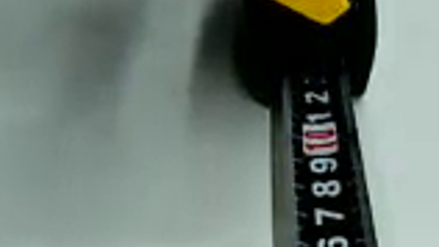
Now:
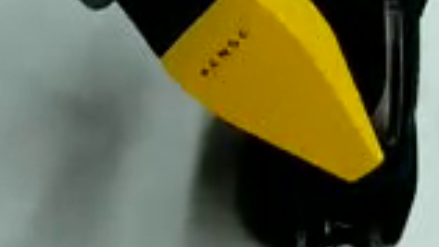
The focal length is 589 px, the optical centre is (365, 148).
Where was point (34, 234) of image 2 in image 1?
[55, 112]
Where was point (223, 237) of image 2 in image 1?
[217, 102]
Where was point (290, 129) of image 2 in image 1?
out of view
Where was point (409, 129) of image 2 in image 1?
out of view
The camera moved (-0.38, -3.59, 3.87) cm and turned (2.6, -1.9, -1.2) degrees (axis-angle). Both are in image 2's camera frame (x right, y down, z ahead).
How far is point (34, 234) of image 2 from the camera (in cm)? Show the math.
Match in image 1: (55, 112)
Lens distortion: too large to triangulate
Depth ≈ 17.2 cm
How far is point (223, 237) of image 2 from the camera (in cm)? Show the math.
Match in image 1: (217, 102)
Lens distortion: small
Without the rotation = (217, 102) rotated by (-2.6, 1.9, 1.2) degrees = (239, 126)
Disparity in y = 126 - 237 = -111 px
Pixels from centre = 126 - 148 = -22 px
Depth = (focal length · move down - pixels from centre · move ahead) / disparity = (589 · (-3.59) - (-22) · 3.87) / (-111) = (-2114.51 - (-85.14)) / (-111) = -2029.37 / (-111) = 18.3 cm
